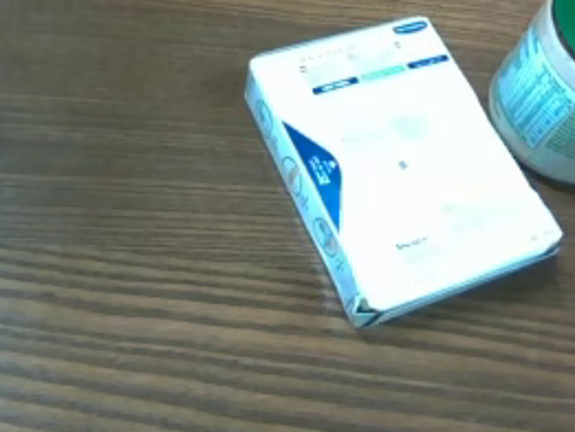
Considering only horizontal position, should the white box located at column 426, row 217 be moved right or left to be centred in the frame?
left
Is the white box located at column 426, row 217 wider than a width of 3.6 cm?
yes
